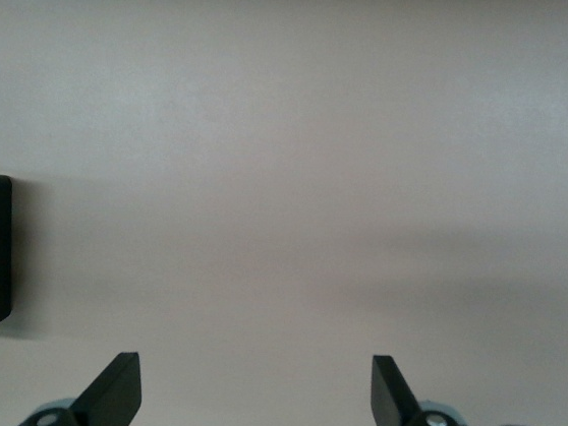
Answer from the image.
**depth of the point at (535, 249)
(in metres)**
0.542 metres

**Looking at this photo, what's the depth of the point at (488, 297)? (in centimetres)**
55.5 centimetres

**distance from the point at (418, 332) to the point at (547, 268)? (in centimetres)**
19.9 centimetres

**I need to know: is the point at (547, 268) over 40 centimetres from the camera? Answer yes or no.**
Yes

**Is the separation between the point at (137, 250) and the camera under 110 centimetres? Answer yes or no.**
Yes

